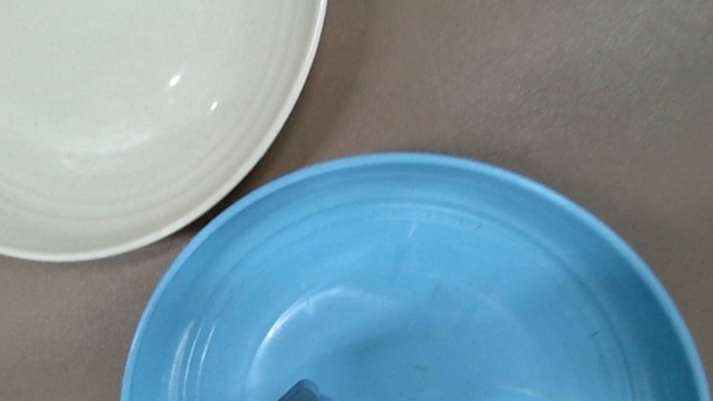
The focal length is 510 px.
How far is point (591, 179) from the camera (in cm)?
18.0
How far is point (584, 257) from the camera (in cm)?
17.0
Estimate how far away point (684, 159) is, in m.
0.17
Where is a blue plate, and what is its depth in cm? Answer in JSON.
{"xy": [447, 297], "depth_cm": 18.8}
